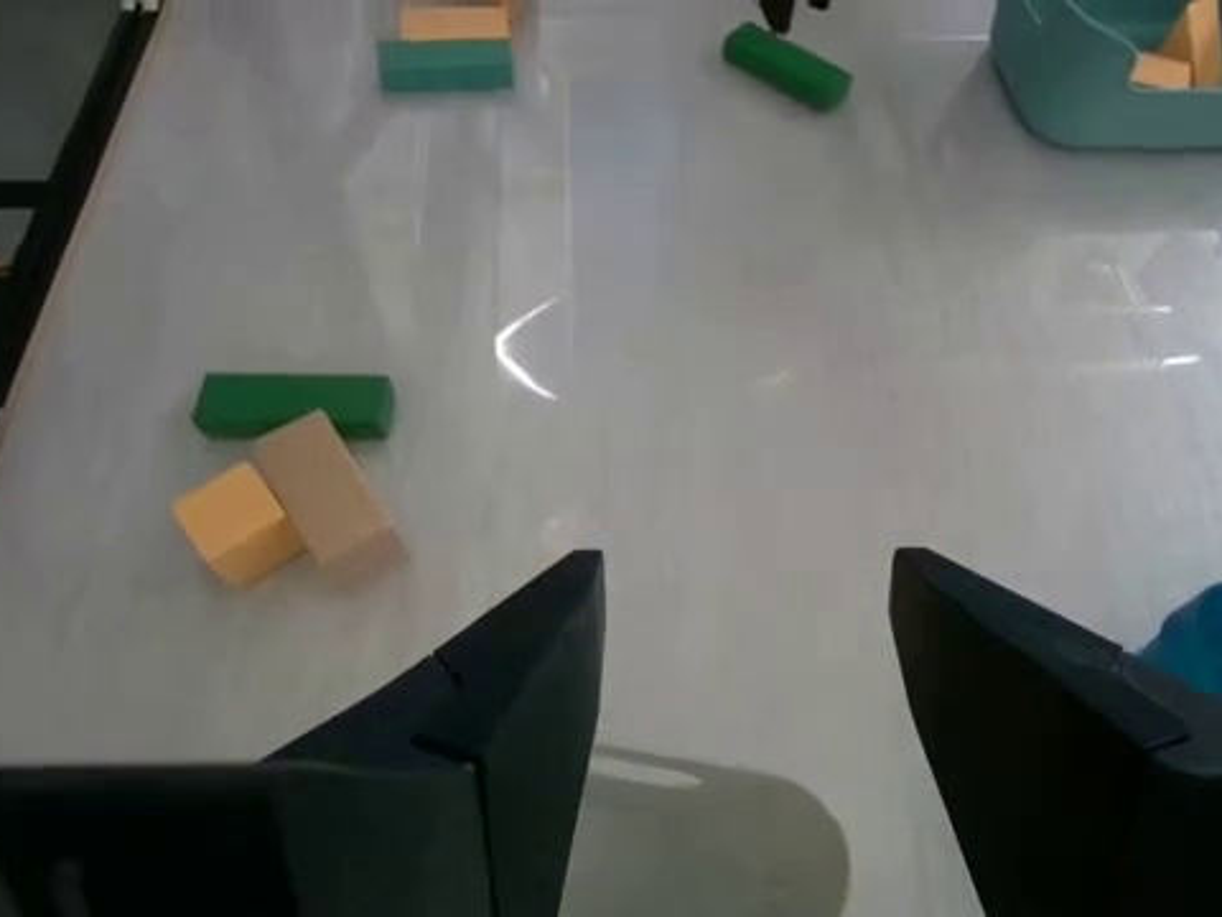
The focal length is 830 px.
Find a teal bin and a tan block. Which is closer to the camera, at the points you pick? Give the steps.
Teal bin: pixel (1065, 42), depth ≈ 42.7 cm
Tan block: pixel (227, 513), depth ≈ 29.2 cm
Compare the depths: 29.2 < 42.7
Closer to the camera: tan block
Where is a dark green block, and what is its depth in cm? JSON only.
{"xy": [759, 52], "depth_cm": 47.7}
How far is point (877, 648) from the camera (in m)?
0.318
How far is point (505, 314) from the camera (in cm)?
38.5
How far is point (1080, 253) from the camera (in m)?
0.435
